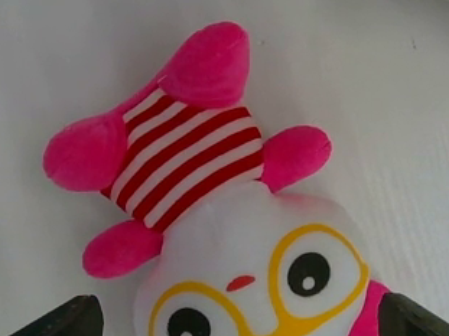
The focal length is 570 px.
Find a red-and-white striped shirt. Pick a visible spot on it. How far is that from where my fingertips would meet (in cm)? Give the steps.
Where the fingertips would meet: pixel (237, 310), depth ≈ 14.9 cm
Red-and-white striped shirt: pixel (189, 150), depth ≈ 26.6 cm
Ahead = object depth - fingertip depth = 26.6 - 14.9 = 11.7 cm
Right of the fingertips ≈ -2.2 cm
Down from the fingertips ≈ -6.0 cm
Distance = sqrt(ahead^2 + right^2 + down^2) = sqrt(11.7^2 + (-2.2)^2 + (-6.0)^2) = 13.3 cm
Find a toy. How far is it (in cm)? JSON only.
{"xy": [257, 290], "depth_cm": 25.0}
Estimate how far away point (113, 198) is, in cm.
28.2
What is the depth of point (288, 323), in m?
0.25
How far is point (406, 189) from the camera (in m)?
0.33
